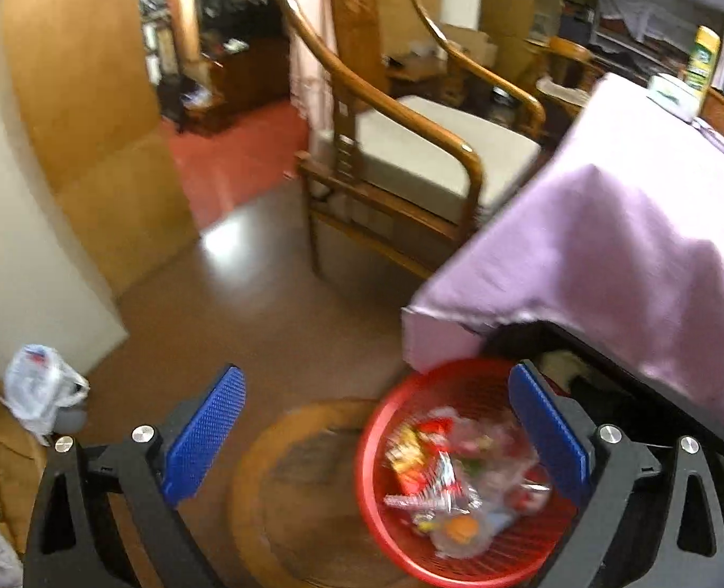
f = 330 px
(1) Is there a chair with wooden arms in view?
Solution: Yes, there is.
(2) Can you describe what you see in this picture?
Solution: I see an indoor room with a wooden armchair, a table covered by a purple cloth, and a red basket of wrappers and other discarded items on the floor between my gripper's blue-padded fingers.
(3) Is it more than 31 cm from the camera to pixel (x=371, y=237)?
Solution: yes
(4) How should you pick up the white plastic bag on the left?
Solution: Pinch the gathered plastic near its top and lift slowly so it doesn't tear or spill.
